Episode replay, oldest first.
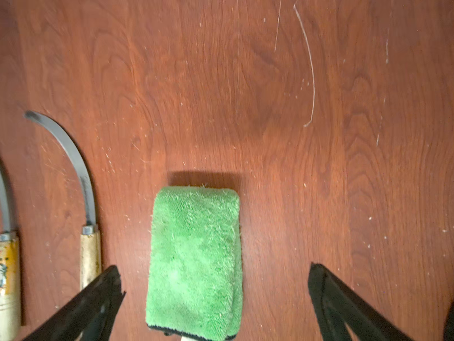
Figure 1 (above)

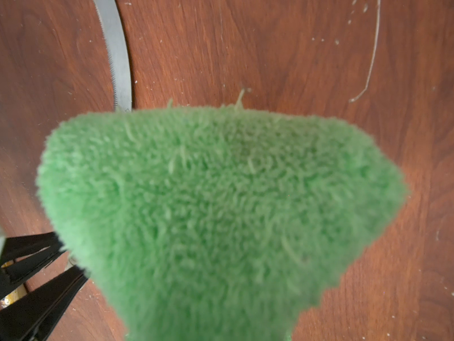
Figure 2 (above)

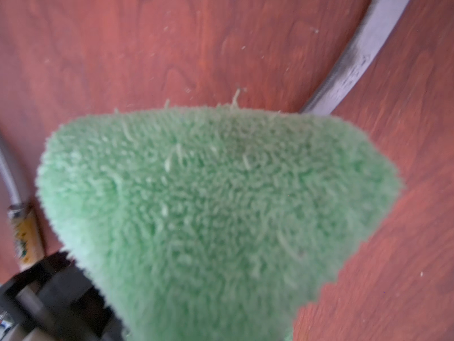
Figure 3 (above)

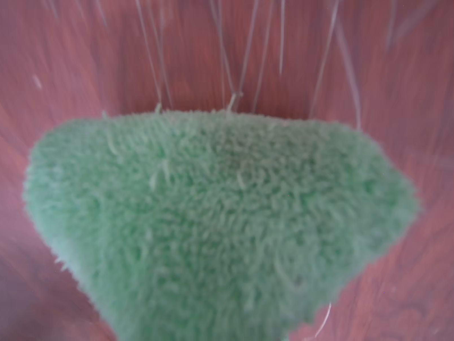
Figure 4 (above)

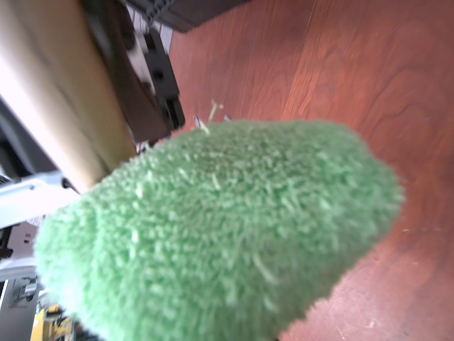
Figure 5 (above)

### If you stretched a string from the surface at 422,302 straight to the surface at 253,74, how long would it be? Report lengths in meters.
0.298 m

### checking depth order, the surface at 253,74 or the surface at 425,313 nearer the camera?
the surface at 425,313

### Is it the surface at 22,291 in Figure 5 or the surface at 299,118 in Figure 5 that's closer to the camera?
the surface at 299,118 in Figure 5

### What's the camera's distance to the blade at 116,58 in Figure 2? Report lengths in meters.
0.127 m

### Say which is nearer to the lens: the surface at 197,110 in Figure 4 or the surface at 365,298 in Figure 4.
the surface at 197,110 in Figure 4

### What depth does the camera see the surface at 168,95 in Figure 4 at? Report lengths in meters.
0.066 m

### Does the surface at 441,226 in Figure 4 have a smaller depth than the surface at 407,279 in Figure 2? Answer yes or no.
yes

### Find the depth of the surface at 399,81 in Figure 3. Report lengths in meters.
0.109 m

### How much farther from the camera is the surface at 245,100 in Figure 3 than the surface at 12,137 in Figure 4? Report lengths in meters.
0.051 m

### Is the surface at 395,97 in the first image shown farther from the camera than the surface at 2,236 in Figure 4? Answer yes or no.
yes

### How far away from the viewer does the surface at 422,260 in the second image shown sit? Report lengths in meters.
0.132 m

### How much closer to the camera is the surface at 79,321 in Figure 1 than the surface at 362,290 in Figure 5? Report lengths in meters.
0.117 m

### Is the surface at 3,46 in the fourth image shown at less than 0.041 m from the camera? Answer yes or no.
no

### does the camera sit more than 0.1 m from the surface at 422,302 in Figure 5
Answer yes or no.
yes

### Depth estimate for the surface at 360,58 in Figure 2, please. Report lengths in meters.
0.104 m

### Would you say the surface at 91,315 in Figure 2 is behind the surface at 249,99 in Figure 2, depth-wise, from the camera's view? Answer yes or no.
yes

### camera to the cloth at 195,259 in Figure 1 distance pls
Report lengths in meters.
0.183 m

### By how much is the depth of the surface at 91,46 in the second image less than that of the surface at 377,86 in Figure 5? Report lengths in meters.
0.053 m

